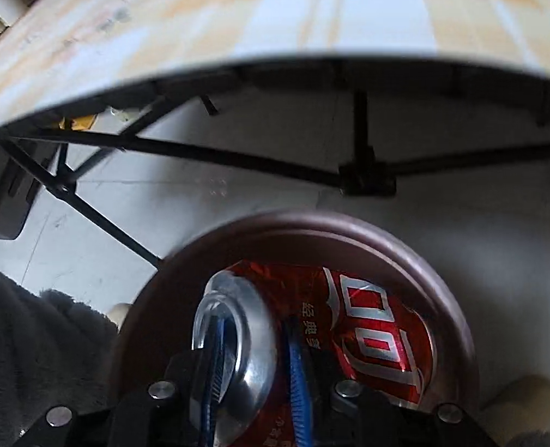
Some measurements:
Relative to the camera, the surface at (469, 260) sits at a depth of 506 mm.
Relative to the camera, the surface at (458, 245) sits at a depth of 524 mm.
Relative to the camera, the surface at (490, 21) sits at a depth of 71 mm.
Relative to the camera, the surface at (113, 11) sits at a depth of 155 mm.
